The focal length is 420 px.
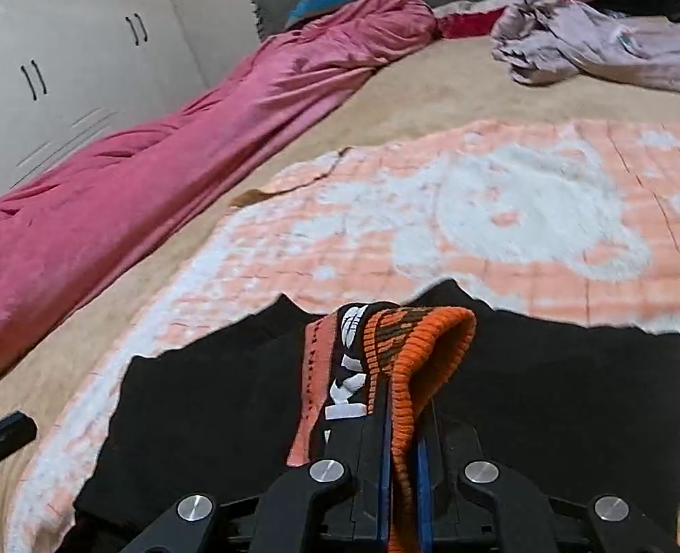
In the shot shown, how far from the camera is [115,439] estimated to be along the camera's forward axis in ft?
0.943

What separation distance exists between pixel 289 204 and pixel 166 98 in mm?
2438

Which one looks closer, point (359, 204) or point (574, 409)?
point (574, 409)

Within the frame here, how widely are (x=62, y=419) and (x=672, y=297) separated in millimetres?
568

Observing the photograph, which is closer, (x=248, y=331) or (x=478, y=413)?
(x=478, y=413)

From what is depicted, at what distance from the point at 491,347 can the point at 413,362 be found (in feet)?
0.473

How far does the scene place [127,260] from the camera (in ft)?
2.116

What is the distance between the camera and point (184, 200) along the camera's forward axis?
2.300 feet

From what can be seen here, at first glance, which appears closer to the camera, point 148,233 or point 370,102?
point 148,233

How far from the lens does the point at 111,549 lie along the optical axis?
21.4 centimetres

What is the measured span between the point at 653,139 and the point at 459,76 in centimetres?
56.9

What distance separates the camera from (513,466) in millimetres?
178

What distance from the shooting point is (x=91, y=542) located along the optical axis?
222 mm

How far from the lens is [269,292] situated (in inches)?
15.63

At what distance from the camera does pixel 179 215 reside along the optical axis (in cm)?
69.6

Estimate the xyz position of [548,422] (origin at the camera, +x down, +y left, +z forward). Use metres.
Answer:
(0.075, -0.104, 0.186)

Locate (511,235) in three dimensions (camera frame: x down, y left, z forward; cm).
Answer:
(-3.5, -14.4, 33.5)
